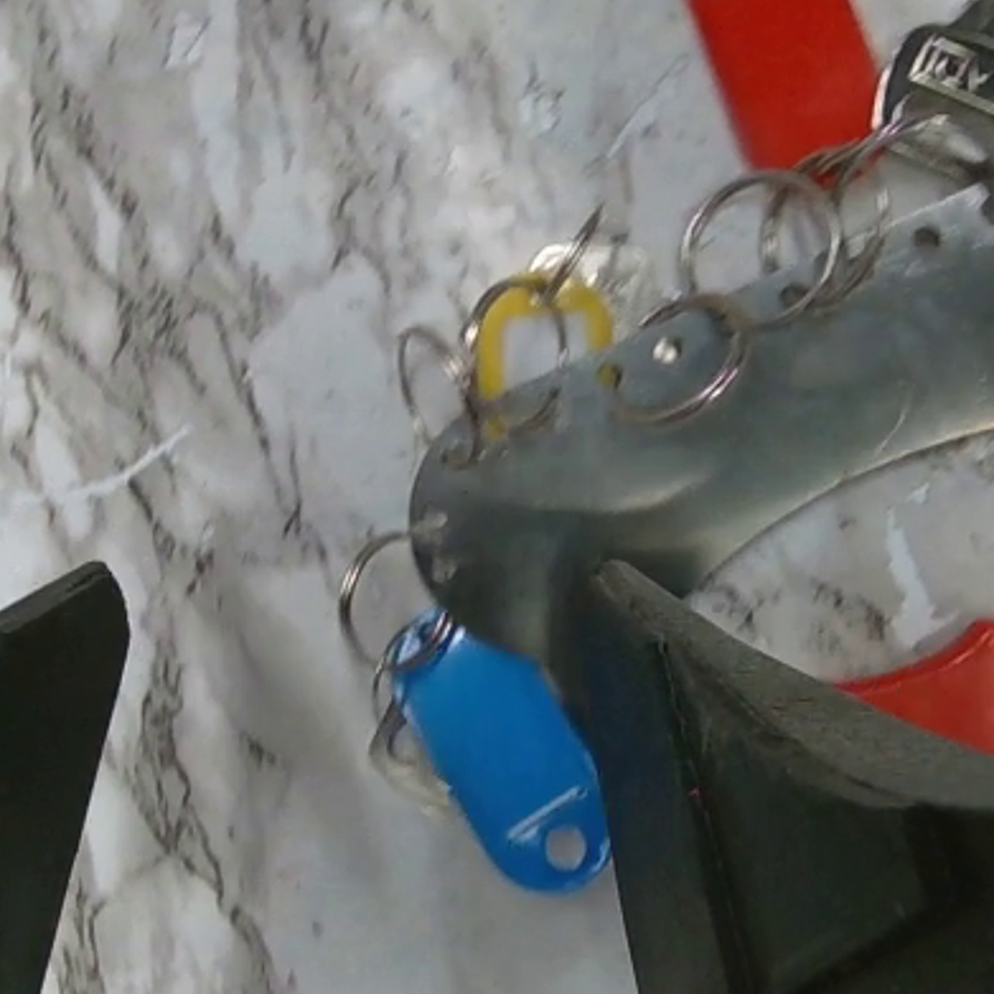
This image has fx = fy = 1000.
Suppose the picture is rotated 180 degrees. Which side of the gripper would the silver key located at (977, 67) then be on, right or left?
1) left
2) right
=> 1
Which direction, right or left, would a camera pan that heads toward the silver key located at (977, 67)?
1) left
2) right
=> 2
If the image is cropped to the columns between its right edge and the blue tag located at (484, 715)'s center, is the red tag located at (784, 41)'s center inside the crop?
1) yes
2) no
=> 1
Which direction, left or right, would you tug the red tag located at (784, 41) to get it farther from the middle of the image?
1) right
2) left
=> 1
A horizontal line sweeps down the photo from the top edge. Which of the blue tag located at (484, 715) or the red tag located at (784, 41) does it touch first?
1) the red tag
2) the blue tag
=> 1
